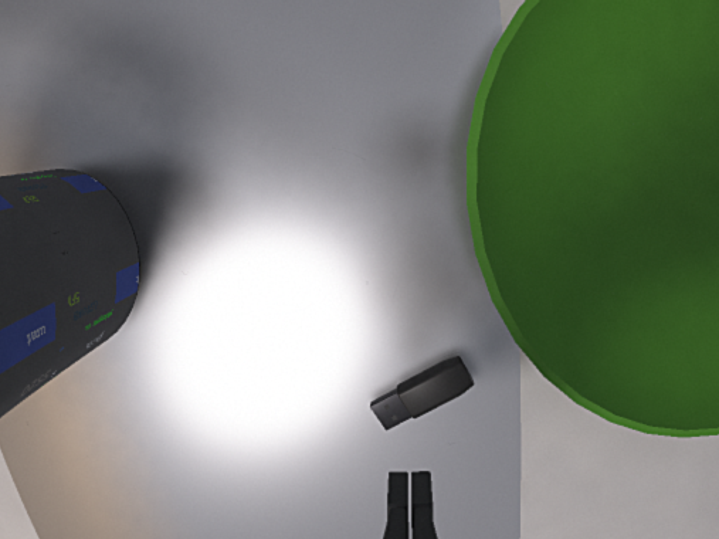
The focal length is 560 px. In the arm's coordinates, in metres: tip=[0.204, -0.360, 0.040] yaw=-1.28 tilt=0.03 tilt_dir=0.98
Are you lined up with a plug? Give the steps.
Plug: pixel (423, 393)
Going straight down, the gripper lands at: (412, 408)
Gap right in the image ≈ 0.004 m
Gap up in the image ≈ 0.007 m
Image right, in the arm's axes = (cos(yaw), sin(yaw)) = (cos(-1.28), sin(-1.28)) = (0.287, -0.958)
Image up, in the arm's axes = (-sin(yaw), cos(yaw)) = (0.958, 0.287)
Move = gap right · image right + gap up · image up = 0.004 · (0.287, -0.958) + 0.007 · (0.958, 0.287) = (0.008, -0.002) m
Target = tip + move = (0.204, -0.360) + (0.008, -0.002) = (0.212, -0.362) m
Distance to move = √(0.008² + (-0.002)²) = 0.008 m
Lined up (within 0.02 m)? 0.008 < 0.02, so yes
